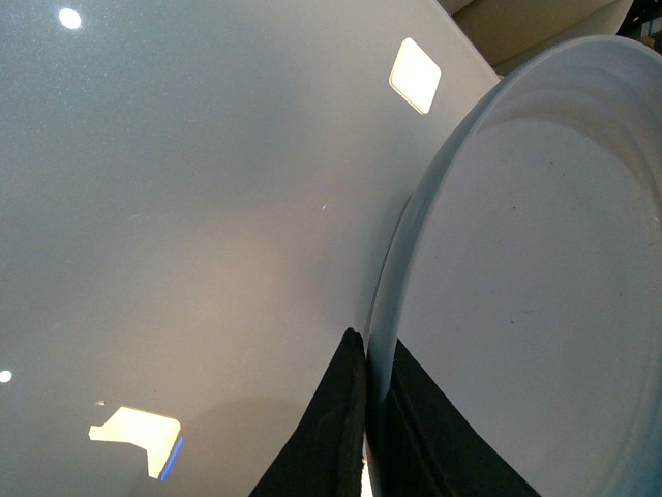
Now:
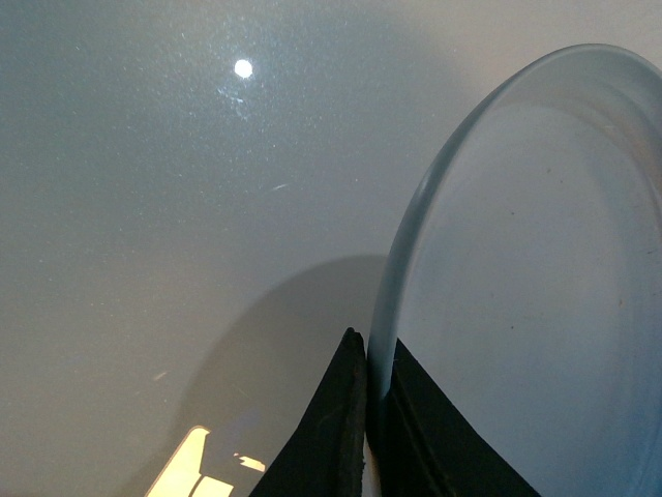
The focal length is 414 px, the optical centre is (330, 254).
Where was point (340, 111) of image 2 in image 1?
out of view
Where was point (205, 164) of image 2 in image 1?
out of view
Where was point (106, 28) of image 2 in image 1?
out of view
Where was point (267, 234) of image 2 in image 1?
out of view
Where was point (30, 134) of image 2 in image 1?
out of view
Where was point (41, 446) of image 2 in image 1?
out of view
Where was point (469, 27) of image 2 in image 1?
out of view
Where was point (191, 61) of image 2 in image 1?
out of view
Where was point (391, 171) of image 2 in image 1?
out of view
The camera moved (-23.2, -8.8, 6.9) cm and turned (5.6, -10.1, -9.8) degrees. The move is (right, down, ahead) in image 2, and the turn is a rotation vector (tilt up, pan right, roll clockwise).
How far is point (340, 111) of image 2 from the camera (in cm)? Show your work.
In image 1: out of view, so can't triangulate
Estimated depth: about 22.2 cm
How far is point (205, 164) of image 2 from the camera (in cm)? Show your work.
In image 1: out of view, so can't triangulate
Estimated depth: about 19.2 cm
